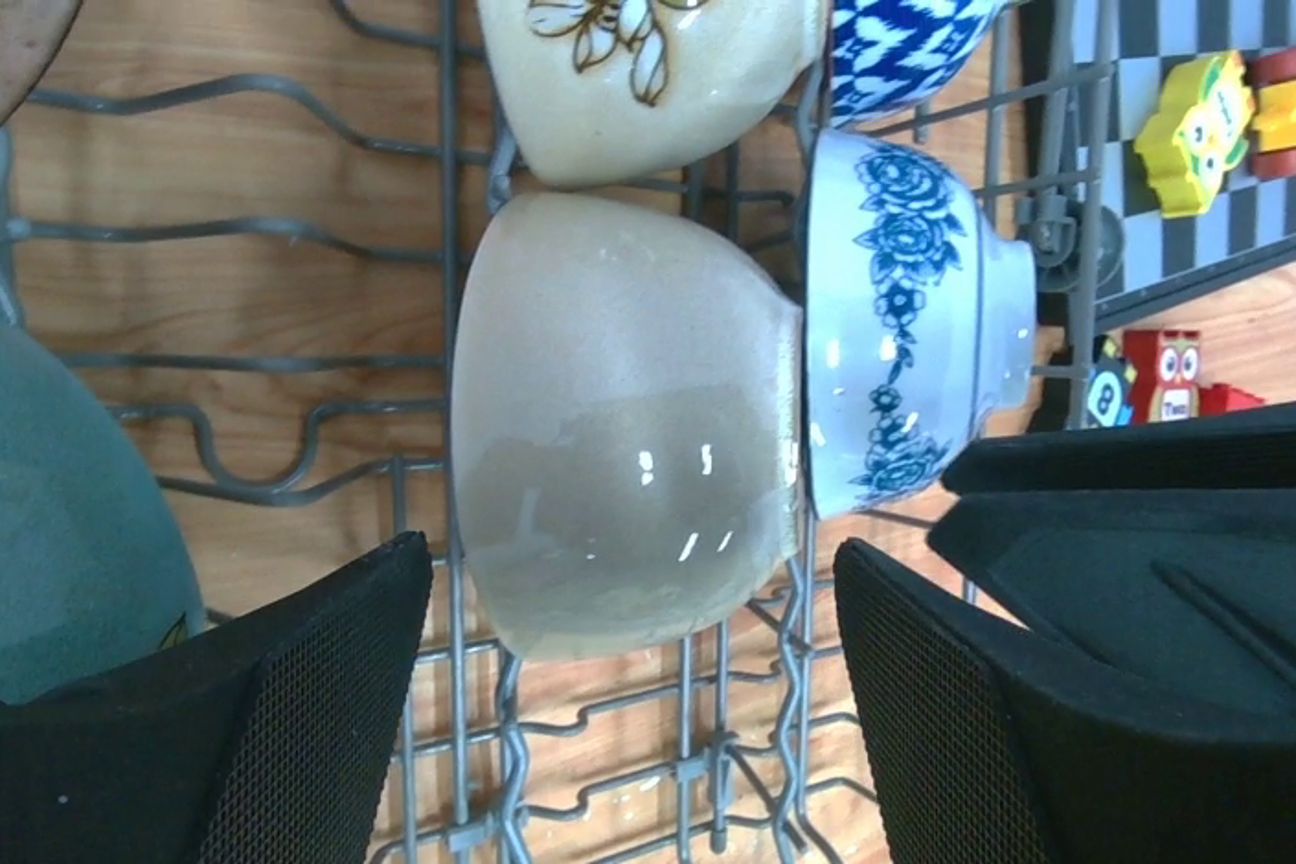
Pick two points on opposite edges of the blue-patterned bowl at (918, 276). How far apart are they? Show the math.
True size ~ 9.1 cm
Edge pixels: (916, 492), (924, 154)
Apparent size = sqrt((924 - 916)**2 + (492 - 154)**2) = 338 px
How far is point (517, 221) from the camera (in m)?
0.162
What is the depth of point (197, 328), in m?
0.196
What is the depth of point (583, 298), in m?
0.152
